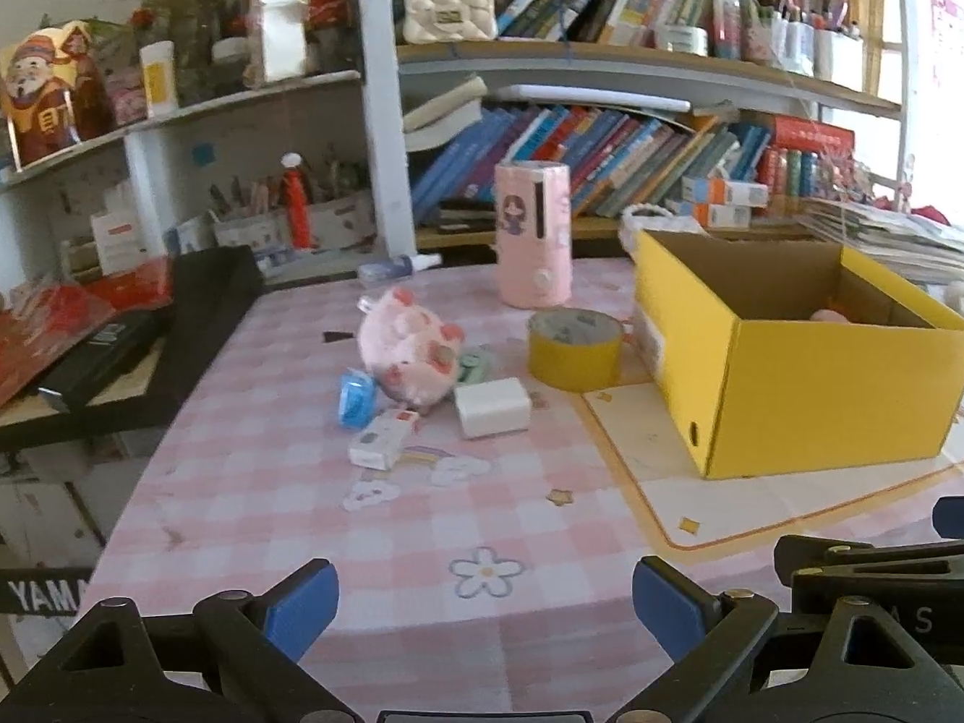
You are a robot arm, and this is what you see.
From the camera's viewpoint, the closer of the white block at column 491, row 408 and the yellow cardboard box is the yellow cardboard box.
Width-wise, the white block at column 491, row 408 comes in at 5 centimetres.
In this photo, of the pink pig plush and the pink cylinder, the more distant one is the pink cylinder.
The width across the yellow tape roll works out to 8 centimetres.
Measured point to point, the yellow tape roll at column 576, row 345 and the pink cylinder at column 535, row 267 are 18 centimetres apart.
